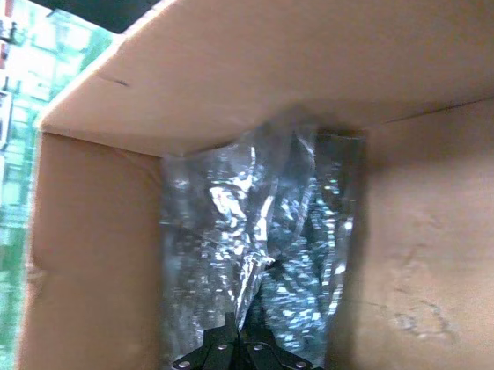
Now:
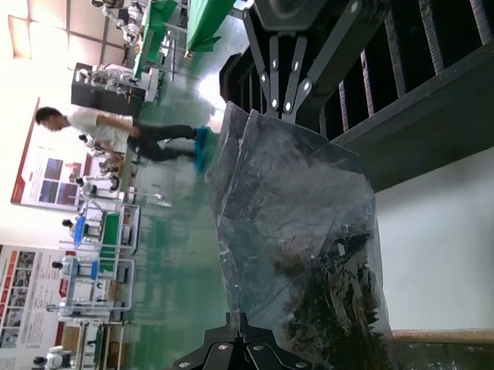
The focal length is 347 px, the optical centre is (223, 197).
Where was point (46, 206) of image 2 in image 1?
out of view
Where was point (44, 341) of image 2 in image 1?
out of view
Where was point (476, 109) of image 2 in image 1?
out of view
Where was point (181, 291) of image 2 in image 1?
hidden
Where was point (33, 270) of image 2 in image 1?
out of view
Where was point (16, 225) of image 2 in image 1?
out of view
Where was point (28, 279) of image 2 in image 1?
out of view
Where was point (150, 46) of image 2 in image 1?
out of view
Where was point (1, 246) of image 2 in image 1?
out of view
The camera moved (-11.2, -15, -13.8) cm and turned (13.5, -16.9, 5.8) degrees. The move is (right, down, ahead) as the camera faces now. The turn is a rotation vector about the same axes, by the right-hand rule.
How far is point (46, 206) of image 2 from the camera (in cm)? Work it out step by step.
Match in image 1: out of view, so can't triangulate
Depth ≈ 734.1 cm
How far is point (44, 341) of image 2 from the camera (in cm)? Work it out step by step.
Match in image 1: out of view, so can't triangulate
Depth ≈ 665.6 cm
